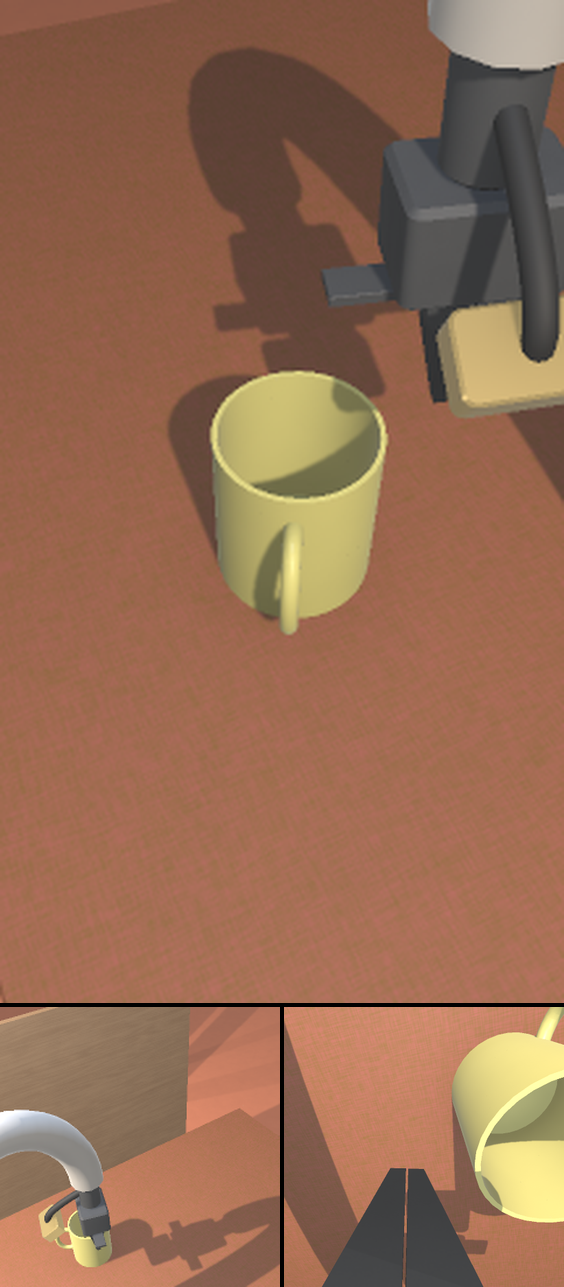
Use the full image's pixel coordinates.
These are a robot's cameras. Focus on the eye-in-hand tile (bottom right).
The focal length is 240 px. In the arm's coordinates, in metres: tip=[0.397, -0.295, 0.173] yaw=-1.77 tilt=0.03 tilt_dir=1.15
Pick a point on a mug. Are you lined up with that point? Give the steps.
Mug: pixel (555, 1124)
Where the gripper would land: (413, 1094)
Offset right in the picture ≈ 0.117 m
Offset up in the picture ≈ -0.011 m
Picture right, in the arm's axes = (cos(yaw), sin(yaw)) = (cos(-1.77), sin(-1.77)) = (-0.198, -0.980)
Picture up, in the arm's axes = (-sin(yaw), cos(yaw)) = (0.980, -0.198)
Move = offset right × picture right + offset up × picture up = 0.117 × (-0.198, -0.980) + (-0.011) × (0.980, -0.198) = (-0.034, -0.112) m
Goal = tip + move = (0.397, -0.295) + (-0.034, -0.112) = (0.363, -0.407) m
Length of the move = √((-0.034)² + (-0.112)²) = 0.117 m
Lined up (within 0.02 m)? 0.117 ≥ 0.02, so no
